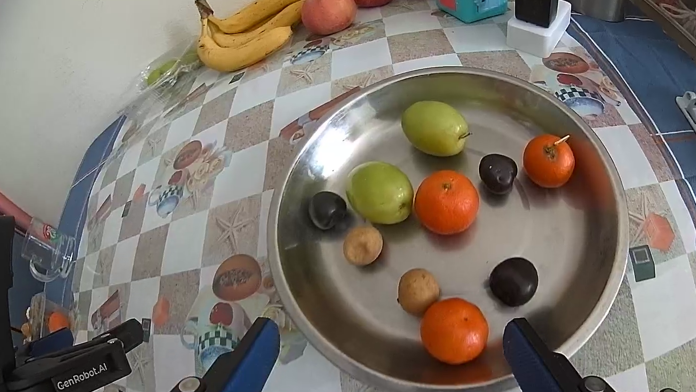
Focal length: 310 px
1. Would a robot be mistaken if it reported that the orange @ x=453, y=323 appears right of the dark plum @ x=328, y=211 in the camera image?
(A) no
(B) yes
(A)
2. A vertical line sweeps across the photo from right to left. Which does it reach last, the orange @ x=453, y=323 or the dark plum?
(A) the dark plum
(B) the orange
(A)
3. Shooting from very close at one fixed distance, which of the dark plum or the round metal tray @ x=570, y=231 would need fewer photos stitched together to cover all of it?
(A) the round metal tray
(B) the dark plum
(B)
4. To get the round metal tray @ x=570, y=231 out of the picture by the longest sideways route, do I slide it left or right?
(A) left
(B) right
(A)
